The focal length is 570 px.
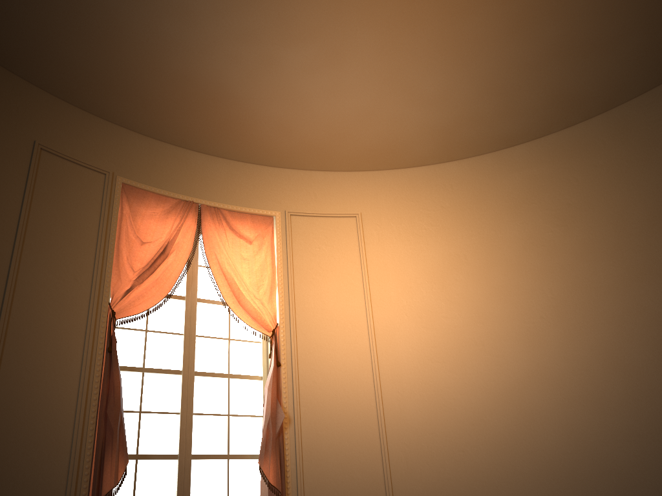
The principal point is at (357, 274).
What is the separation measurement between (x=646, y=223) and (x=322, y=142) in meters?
2.80

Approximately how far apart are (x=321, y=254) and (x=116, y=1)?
2439 mm

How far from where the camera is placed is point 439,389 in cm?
462

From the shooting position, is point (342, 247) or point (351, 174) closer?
point (342, 247)

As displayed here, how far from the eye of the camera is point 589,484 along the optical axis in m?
4.12

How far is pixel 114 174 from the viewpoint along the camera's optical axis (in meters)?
4.49

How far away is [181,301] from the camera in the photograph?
4.61m

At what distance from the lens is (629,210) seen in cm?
471

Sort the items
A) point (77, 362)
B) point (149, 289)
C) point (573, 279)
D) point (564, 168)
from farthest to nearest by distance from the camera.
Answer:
point (564, 168)
point (573, 279)
point (149, 289)
point (77, 362)

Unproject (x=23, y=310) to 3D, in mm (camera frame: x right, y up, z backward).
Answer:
(-2106, -231, -3616)

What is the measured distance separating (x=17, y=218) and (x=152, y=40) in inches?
59.8

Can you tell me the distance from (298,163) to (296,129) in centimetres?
47

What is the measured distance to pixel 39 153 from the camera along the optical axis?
4.09m

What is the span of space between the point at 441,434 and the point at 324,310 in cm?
138

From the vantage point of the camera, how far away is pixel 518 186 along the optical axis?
5.25 m

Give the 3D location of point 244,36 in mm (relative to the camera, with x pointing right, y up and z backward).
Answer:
(-798, 1676, -4034)

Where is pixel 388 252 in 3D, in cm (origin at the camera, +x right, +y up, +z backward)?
(28, 20, -518)

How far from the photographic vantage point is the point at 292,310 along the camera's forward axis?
475cm

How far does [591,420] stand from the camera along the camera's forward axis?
14.0 feet

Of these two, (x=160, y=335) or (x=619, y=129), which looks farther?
(x=619, y=129)

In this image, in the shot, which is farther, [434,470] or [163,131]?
[163,131]

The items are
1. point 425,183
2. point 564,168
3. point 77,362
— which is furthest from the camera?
point 425,183

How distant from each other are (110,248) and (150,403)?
117 centimetres
